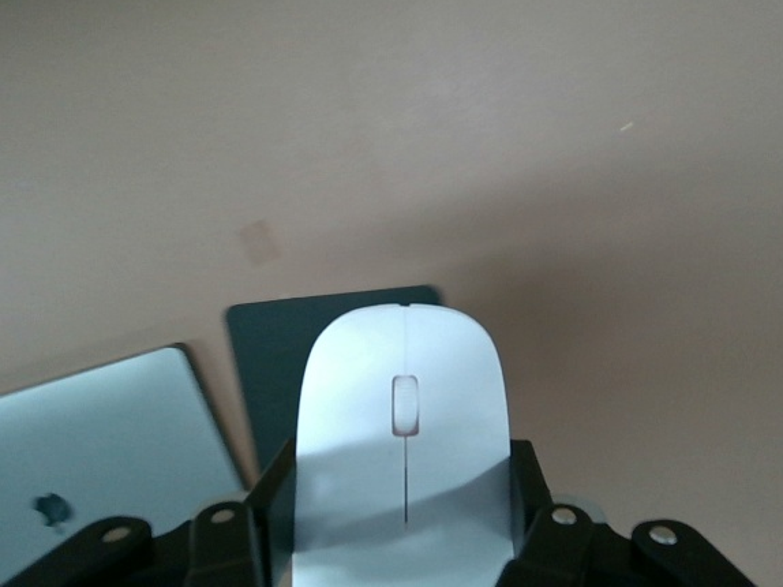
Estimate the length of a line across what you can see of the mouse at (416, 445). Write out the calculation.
Real size ≈ 5.6 cm
Edge pixels: (296, 445), (509, 445)
Size in pixels = 509 - 296 = 213 px
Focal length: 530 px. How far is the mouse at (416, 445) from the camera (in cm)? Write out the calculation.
Depth = focal length · real size / size in pixels = 530 · 5.6 / 213 = 13.9 cm
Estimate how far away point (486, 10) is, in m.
0.334
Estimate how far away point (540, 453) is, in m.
0.398
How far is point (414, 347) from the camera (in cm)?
14.6
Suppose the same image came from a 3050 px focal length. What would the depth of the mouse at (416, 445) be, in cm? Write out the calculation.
Depth = focal length · real size / size in pixels = 3050 · 5.6 / 213 = 80.2 cm
